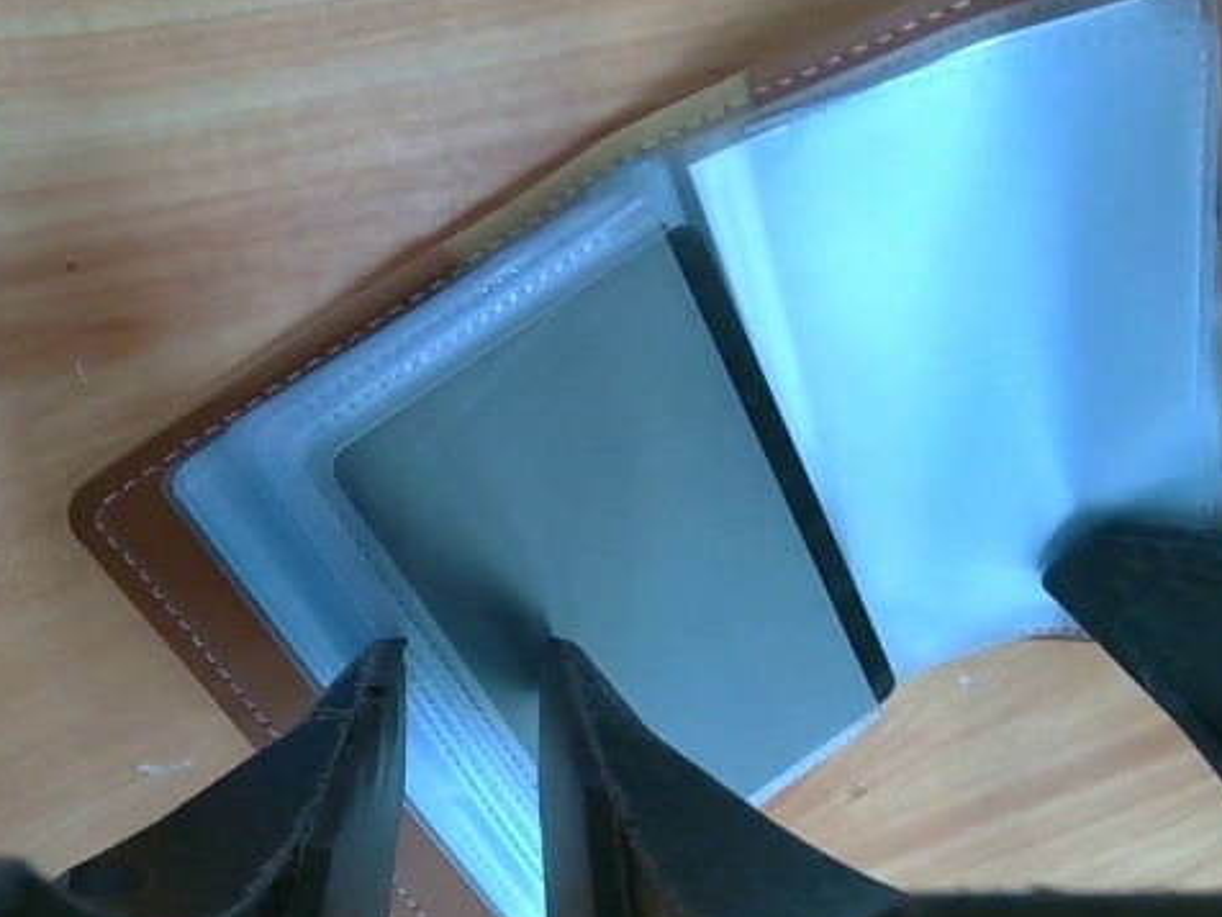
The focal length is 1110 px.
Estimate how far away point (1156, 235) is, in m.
0.134
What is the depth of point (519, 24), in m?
0.133
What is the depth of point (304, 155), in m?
0.131
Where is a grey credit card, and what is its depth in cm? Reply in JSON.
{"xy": [581, 491], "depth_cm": 15.3}
